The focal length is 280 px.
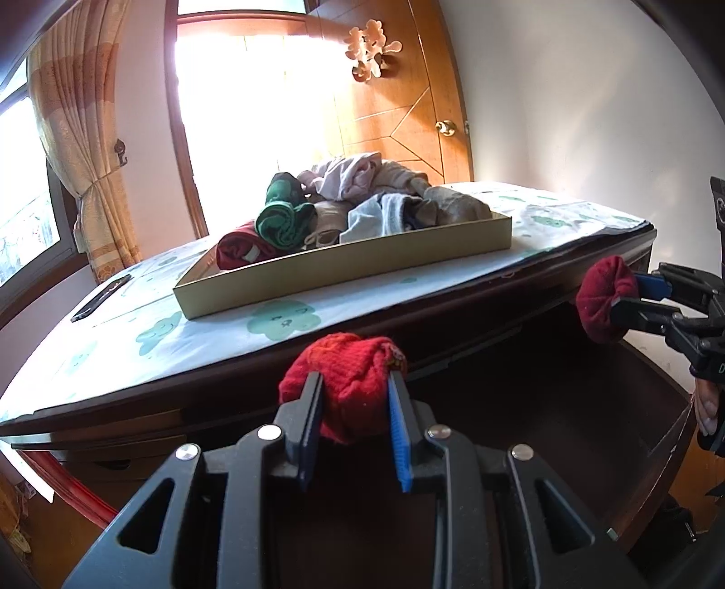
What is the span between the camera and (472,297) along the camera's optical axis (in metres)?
0.178

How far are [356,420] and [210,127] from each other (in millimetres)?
1705

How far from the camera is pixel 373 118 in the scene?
110.8 cm

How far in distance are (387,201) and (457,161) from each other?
0.969 meters

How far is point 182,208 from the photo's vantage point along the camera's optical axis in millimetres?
1224

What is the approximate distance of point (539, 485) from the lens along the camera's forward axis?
5.2 centimetres

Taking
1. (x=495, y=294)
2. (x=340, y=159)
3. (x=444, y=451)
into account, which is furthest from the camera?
(x=340, y=159)

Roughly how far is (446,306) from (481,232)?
9.2 centimetres

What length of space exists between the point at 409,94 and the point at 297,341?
1.248 m

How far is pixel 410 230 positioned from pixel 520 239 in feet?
0.416

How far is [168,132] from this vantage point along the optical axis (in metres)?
0.997

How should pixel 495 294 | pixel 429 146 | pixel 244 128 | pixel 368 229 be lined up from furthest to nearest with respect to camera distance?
pixel 244 128 > pixel 429 146 > pixel 368 229 > pixel 495 294

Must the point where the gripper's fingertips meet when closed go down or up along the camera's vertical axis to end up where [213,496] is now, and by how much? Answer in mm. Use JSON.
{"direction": "down", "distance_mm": 22}

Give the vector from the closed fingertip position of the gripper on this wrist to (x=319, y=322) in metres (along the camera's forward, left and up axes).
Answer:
(0.035, 0.021, 0.027)

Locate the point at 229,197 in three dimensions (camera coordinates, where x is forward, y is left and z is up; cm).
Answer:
(140.6, 72.8, 65.4)

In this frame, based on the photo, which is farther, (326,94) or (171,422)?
(326,94)

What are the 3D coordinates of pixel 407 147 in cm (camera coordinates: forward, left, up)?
(108.3, -23.6, 73.2)

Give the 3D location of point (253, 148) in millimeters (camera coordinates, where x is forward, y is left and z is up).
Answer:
(1376, 598, 960)

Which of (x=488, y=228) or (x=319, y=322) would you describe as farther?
(x=488, y=228)

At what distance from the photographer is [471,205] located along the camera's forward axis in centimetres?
22.6

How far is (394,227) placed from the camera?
22.8 cm

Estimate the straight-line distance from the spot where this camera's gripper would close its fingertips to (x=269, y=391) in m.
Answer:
0.057

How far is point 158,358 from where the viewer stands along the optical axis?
0.156m

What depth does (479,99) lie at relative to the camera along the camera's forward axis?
30.01 inches

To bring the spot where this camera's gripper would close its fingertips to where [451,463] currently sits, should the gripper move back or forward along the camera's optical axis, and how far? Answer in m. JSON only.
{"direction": "back", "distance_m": 0.068}

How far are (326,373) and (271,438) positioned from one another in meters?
0.044

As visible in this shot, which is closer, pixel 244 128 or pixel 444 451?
pixel 444 451
